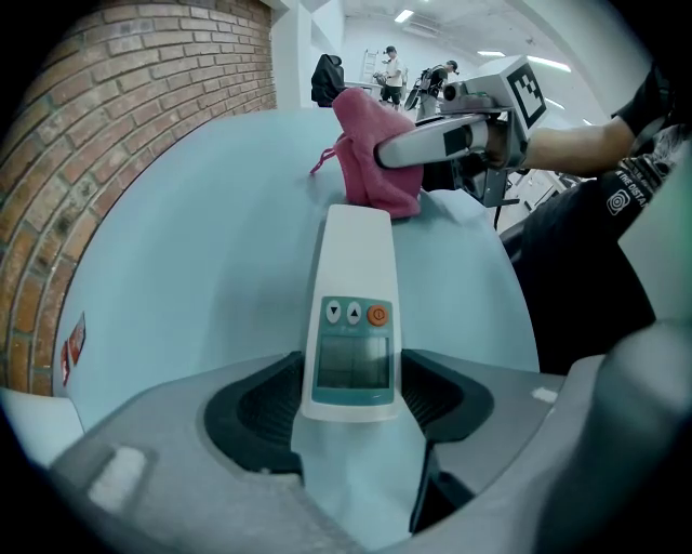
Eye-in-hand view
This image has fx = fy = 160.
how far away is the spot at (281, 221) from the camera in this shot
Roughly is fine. 15 centimeters
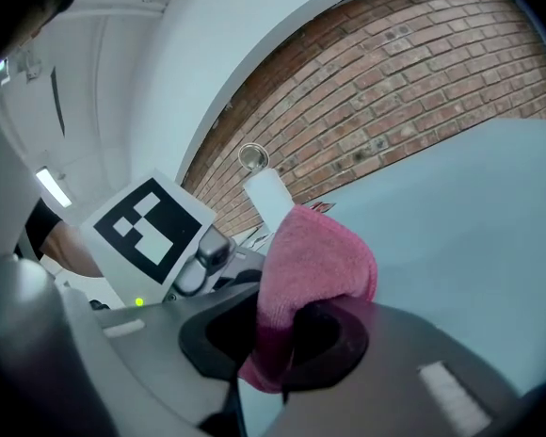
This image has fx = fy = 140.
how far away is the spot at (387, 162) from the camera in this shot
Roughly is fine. 42 centimeters
